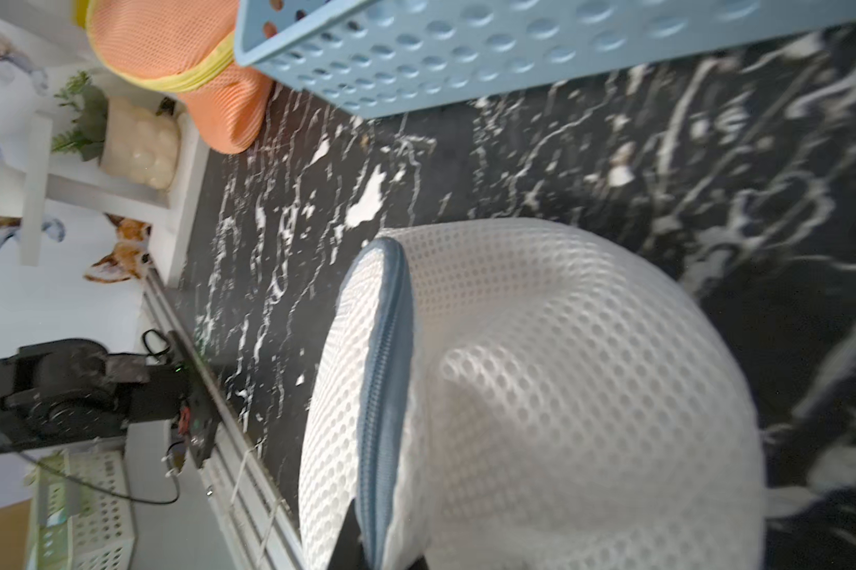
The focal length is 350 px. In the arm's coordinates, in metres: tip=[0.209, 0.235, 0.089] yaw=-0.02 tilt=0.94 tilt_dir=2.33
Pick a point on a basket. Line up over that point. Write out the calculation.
Basket: at (388, 57)
Spot straight below the gripper: (507, 463)
Error right in the picture ≈ -0.018 m
Error up in the picture ≈ 0.160 m
Picture right, in the arm's axes = (cos(yaw), sin(yaw)) = (cos(-0.02), sin(-0.02)) = (1.000, -0.020)
Picture up, in the arm's axes = (-sin(yaw), cos(yaw)) = (0.020, 1.000)
Move = error right * picture right + error up * picture up = -0.018 * (1.000, -0.020) + 0.160 * (0.020, 1.000) = (-0.015, 0.160) m
Goal = tip + move = (0.209, 0.235) + (-0.015, 0.160) = (0.194, 0.395) m
Length of the move = sqrt((-0.015)^2 + 0.160^2) = 0.161 m
Lined up before the move (within 0.02 m)? 0.161 >= 0.02, so no
